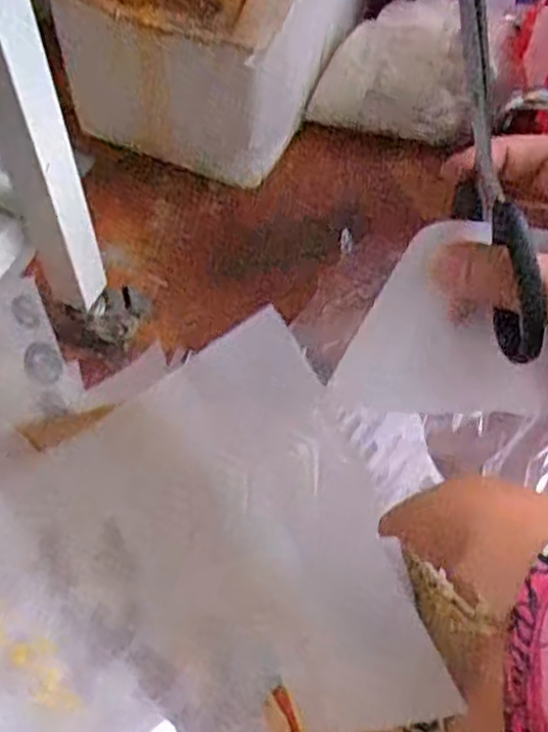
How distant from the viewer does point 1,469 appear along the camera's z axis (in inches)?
17.77

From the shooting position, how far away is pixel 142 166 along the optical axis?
3.298 feet

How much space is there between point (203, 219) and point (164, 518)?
0.694 m

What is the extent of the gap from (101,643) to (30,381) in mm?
150

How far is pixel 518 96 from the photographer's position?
3.059 feet

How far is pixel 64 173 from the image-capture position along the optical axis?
0.627 meters

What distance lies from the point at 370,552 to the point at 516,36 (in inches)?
39.54

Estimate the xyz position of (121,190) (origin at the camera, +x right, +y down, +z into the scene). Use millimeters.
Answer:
(-210, -240, 1039)

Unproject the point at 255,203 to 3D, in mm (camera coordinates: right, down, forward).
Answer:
(-25, -216, 1003)

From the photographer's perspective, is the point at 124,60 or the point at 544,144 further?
the point at 124,60

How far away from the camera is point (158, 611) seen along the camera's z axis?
42.9cm

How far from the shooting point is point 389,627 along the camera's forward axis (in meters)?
0.365

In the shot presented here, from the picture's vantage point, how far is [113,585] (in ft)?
1.434

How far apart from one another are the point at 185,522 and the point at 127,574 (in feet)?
0.181

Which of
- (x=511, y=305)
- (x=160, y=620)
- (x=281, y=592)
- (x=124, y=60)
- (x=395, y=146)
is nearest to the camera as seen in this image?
(x=511, y=305)

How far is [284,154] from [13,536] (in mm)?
638

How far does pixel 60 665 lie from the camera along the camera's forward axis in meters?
0.425

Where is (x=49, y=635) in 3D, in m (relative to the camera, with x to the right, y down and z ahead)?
(-0.123, 0.147, 0.431)

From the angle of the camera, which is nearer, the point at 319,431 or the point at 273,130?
the point at 319,431

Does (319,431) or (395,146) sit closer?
(319,431)

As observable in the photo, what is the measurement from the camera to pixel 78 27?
2.845 feet

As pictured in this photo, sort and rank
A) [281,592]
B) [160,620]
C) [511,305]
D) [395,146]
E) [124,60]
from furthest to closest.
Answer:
1. [395,146]
2. [124,60]
3. [160,620]
4. [281,592]
5. [511,305]

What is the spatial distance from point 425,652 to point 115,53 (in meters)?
0.760
